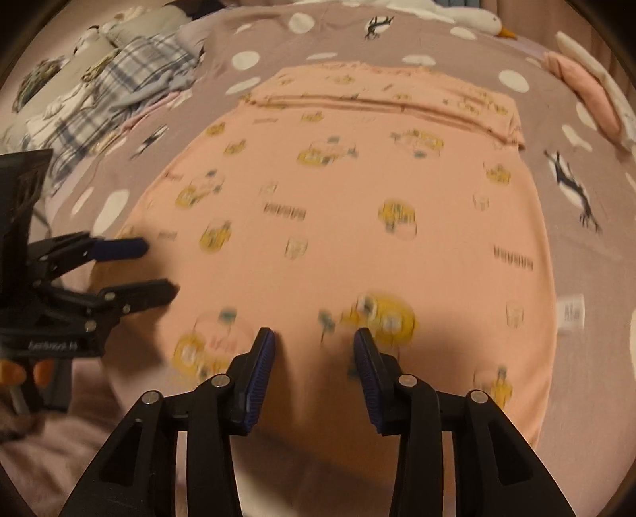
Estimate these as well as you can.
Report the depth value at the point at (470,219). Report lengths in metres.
It's about 0.135m away.
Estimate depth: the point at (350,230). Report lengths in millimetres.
144mm, roughly.
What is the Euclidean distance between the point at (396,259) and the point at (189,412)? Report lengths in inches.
Just about 4.8in.
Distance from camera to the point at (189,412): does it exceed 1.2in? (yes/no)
yes
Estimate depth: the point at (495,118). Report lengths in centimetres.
17.6cm.
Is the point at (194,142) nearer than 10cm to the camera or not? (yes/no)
no
